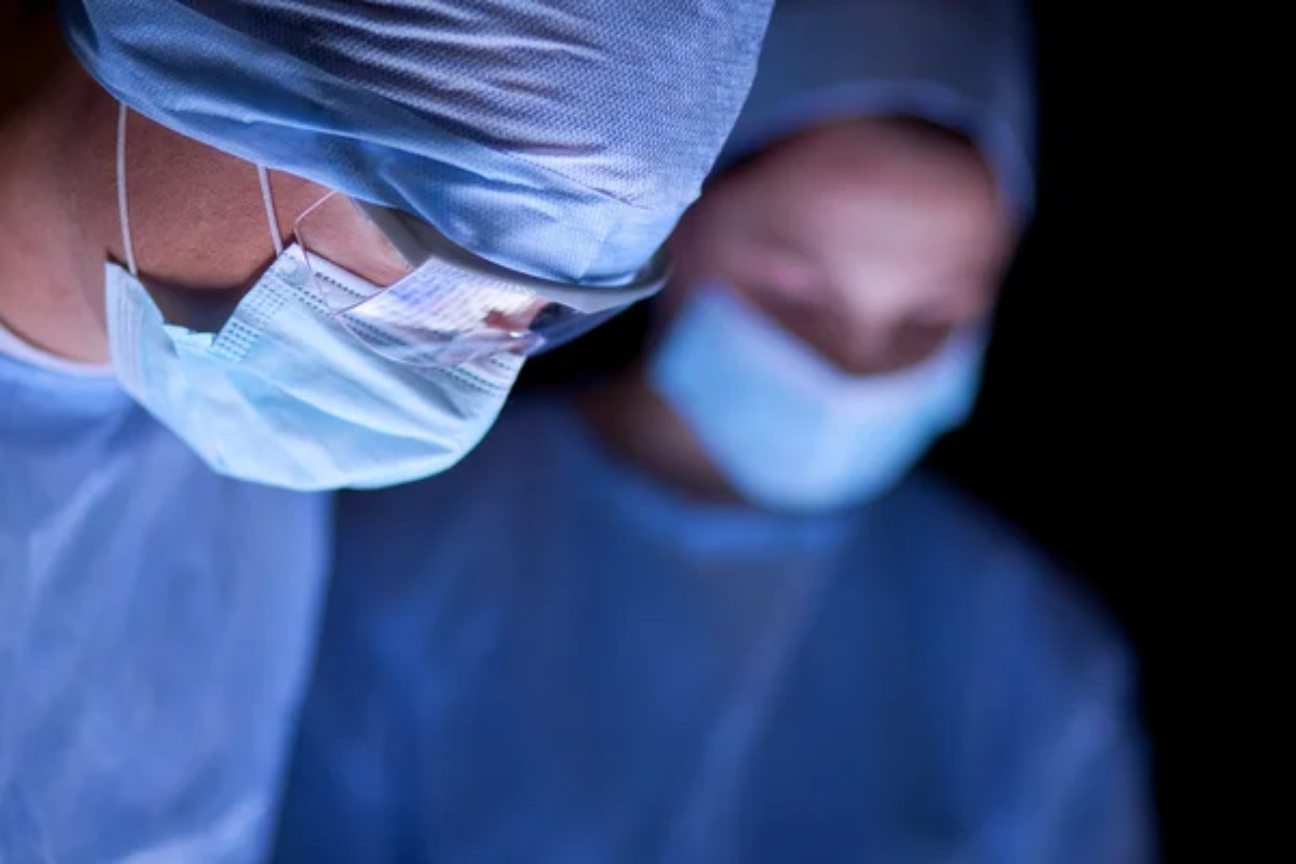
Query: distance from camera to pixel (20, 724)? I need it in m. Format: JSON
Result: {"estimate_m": 0.711}
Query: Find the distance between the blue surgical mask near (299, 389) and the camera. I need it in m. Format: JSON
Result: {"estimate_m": 0.678}
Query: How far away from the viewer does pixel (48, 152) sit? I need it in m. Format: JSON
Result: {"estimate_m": 0.675}
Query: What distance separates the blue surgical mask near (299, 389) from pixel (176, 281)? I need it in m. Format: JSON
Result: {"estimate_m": 0.056}
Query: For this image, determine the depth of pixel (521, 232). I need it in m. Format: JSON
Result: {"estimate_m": 0.650}
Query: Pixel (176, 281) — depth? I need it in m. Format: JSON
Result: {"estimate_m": 0.666}
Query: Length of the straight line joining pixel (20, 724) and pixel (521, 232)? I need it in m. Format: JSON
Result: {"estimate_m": 0.263}
